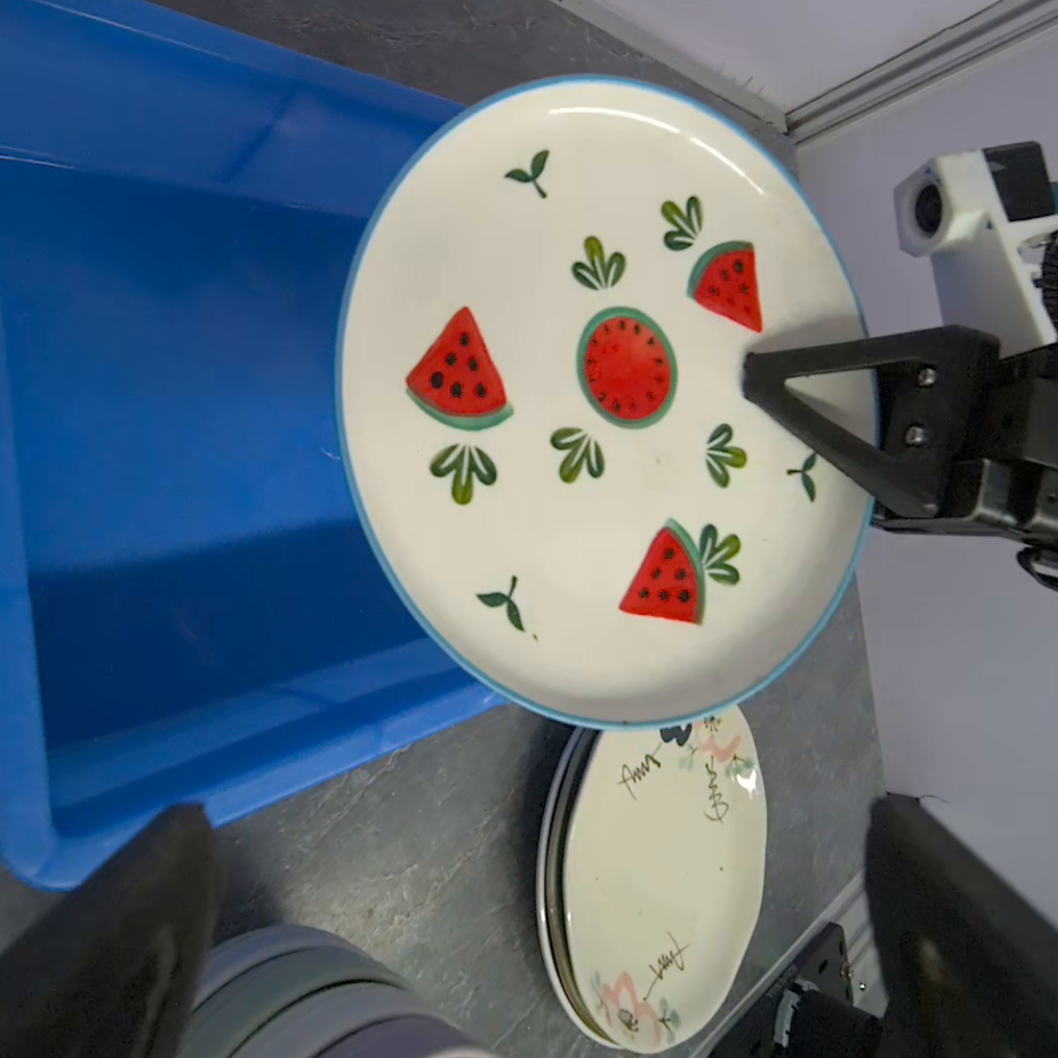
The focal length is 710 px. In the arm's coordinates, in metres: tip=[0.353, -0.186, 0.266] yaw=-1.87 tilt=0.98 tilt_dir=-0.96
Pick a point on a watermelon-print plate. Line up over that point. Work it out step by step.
Watermelon-print plate: pixel (596, 403)
Spot straight below the gripper: (86, 714)
Error right in the picture ≈ 0.109 m
Error up in the picture ≈ 0.099 m
Picture right, in the arm's axes = (cos(yaw), sin(yaw)) = (cos(-1.87), sin(-1.87)) = (-0.295, -0.956)
Picture up, in the arm's axes = (-sin(yaw), cos(yaw)) = (0.956, -0.295)
Move = error right × picture right + error up × picture up = 0.109 × (-0.295, -0.956) + 0.099 × (0.956, -0.295) = (0.062, -0.133) m
Target = tip + move = (0.353, -0.186) + (0.062, -0.133) = (0.415, -0.319) m
Length of the move = √(0.062² + (-0.133)²) = 0.147 m
Already lined up (within 0.02 m)? 0.147 ≥ 0.02, so no
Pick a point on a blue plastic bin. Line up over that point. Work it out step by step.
Blue plastic bin: pixel (164, 372)
Spot straight below the gripper: (86, 714)
Error right in the picture ≈ 0.009 m
Error up in the picture ≈ 0.128 m
Picture right, in the arm's axes = (cos(yaw), sin(yaw)) = (cos(-1.87), sin(-1.87)) = (-0.295, -0.956)
Picture up, in the arm's axes = (-sin(yaw), cos(yaw)) = (0.956, -0.295)
Move = error right × picture right + error up × picture up = 0.009 × (-0.295, -0.956) + 0.128 × (0.956, -0.295) = (0.120, -0.046) m
Target = tip + move = (0.353, -0.186) + (0.120, -0.046) = (0.473, -0.232) m
Length of the move = √(0.120² + (-0.046)²) = 0.129 m
Already lined up (within 0.02 m)? 0.129 ≥ 0.02, so no
